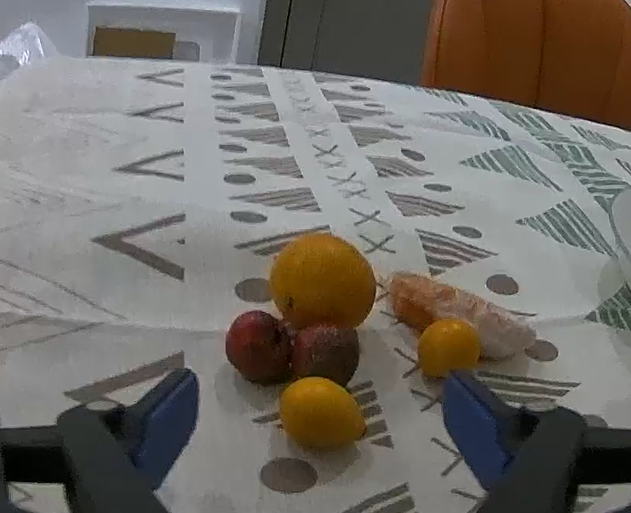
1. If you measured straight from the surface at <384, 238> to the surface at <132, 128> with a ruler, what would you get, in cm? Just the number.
19.1
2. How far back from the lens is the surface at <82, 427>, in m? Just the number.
0.089
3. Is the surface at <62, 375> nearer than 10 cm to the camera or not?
No.
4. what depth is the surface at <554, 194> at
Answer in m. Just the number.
0.378
